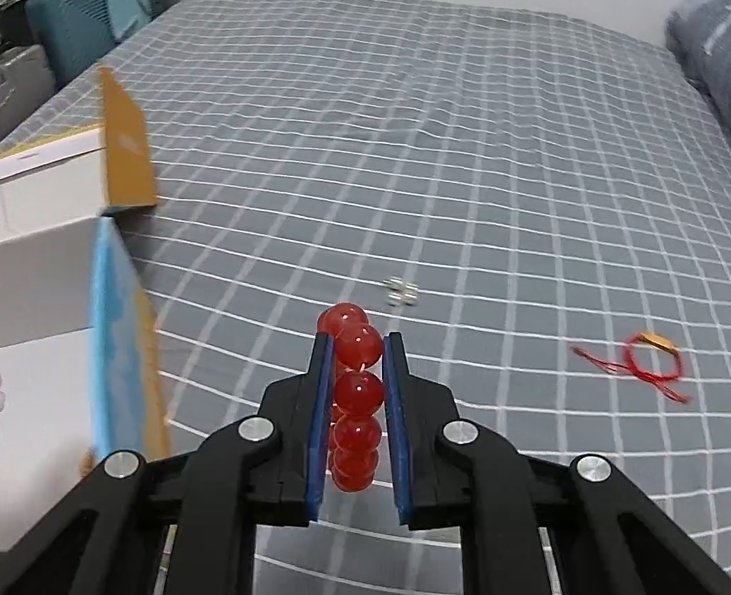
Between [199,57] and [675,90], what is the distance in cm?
106.0

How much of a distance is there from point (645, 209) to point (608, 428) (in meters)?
0.346

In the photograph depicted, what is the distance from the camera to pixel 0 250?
252 millimetres

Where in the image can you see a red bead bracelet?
[357, 395]

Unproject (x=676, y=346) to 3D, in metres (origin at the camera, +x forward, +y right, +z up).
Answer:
(0.341, 0.298, -0.058)

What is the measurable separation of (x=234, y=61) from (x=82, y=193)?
48.4 cm

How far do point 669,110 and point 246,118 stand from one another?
81.8 cm

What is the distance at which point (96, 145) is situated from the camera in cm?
44.1

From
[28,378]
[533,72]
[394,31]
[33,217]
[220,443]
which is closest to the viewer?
[220,443]

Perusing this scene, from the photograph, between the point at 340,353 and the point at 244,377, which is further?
the point at 244,377

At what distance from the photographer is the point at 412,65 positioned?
2.457 feet

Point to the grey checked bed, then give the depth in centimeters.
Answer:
[422, 120], 61.8 centimeters

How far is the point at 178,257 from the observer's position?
0.415 metres

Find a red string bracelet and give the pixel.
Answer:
(648, 356)

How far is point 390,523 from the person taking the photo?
263 mm

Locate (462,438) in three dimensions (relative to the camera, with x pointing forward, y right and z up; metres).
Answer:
(0.076, 0.018, -0.026)

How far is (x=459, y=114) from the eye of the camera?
63.4 cm

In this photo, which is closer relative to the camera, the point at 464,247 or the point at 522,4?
the point at 464,247

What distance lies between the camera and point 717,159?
0.582m

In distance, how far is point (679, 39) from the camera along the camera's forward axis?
2.372 feet
